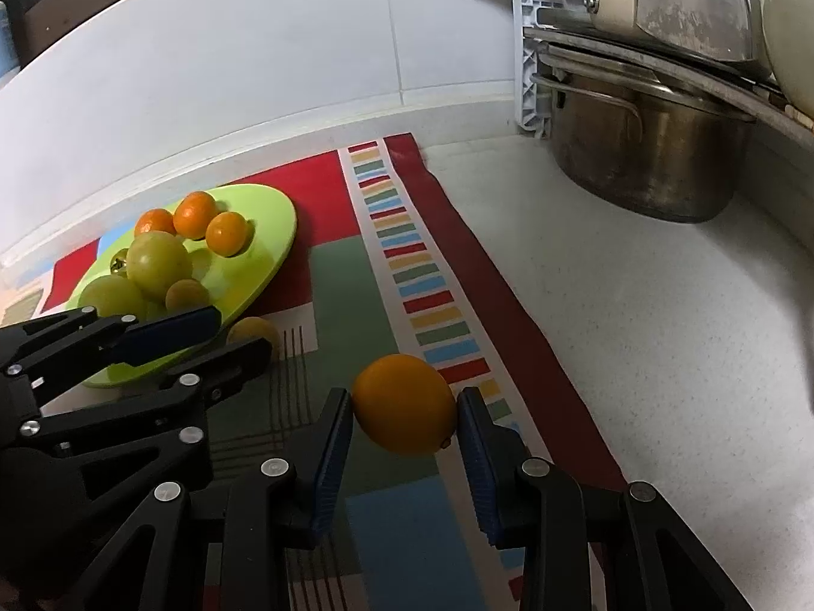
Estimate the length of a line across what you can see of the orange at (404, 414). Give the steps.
Physical span ~ 3.2 cm
Edge pixels: (404, 354), (404, 453)
Span in pixels = 453 - 354 = 99 px
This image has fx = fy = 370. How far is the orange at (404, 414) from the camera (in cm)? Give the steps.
Depth = focal length * physical span / span in pixels = 370 * 3.2 / 99 = 12.0 cm
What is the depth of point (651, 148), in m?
0.205
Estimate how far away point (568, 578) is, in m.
0.044
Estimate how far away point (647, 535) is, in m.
0.050
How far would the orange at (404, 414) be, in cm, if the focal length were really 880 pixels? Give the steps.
Depth = focal length * physical span / span in pixels = 880 * 3.2 / 99 = 28.4 cm
